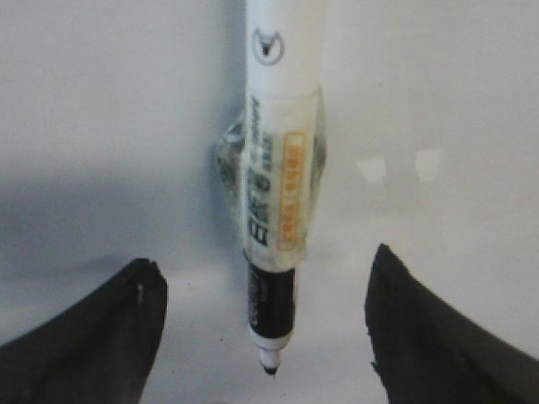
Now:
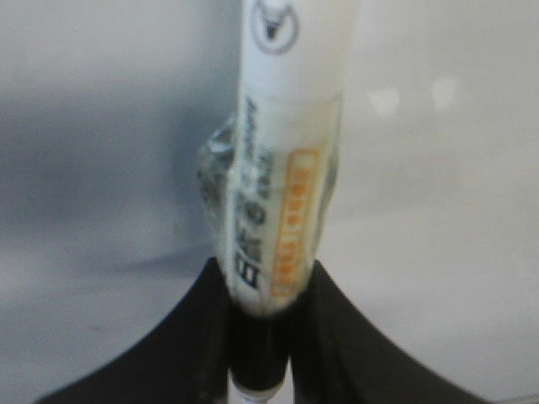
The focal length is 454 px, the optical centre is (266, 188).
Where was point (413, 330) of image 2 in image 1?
hidden
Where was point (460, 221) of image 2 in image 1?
hidden
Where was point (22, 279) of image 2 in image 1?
hidden
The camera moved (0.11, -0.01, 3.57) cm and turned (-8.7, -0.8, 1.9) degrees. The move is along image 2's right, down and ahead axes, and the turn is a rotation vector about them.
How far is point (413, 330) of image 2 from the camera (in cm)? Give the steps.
Match in image 1: hidden, so can't triangulate
Depth by eye: about 20.7 cm
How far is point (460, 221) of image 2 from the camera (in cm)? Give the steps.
Match in image 1: hidden, so can't triangulate
Depth by eye: about 15.0 cm
